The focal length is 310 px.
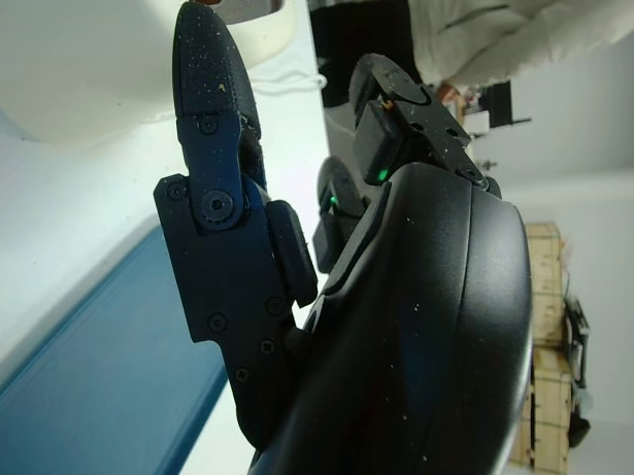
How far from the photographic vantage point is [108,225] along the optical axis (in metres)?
0.237

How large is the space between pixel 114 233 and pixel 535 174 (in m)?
3.890

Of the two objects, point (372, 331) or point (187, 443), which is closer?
point (372, 331)

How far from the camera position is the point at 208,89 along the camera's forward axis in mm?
74

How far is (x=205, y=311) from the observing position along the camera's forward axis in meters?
0.073

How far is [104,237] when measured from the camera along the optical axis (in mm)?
235

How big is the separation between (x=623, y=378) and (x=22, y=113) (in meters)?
4.429

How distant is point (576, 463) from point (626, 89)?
349.2 centimetres

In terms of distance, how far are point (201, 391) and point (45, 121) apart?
0.288m

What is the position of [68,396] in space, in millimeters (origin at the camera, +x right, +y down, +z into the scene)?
(-181, 116, 219)

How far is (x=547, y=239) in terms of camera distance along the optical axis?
303.9 centimetres

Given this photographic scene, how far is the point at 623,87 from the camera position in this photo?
2.872 metres

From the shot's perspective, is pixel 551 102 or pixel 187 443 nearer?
pixel 187 443

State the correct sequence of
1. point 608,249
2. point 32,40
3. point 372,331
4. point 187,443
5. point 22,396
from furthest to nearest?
point 608,249 > point 187,443 > point 22,396 > point 32,40 > point 372,331

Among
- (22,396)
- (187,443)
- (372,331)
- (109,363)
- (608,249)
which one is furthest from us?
(608,249)

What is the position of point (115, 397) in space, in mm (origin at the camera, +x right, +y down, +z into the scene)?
(-165, 132, 250)

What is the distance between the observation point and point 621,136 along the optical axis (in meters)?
2.940

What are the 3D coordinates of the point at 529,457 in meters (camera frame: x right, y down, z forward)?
(1.887, 1.961, 2.756)

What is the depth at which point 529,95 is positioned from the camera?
10.402 feet

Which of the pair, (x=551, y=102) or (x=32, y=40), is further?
(x=551, y=102)

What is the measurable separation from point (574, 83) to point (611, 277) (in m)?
1.914

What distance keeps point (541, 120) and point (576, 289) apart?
172.1 cm

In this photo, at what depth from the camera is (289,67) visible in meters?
0.461
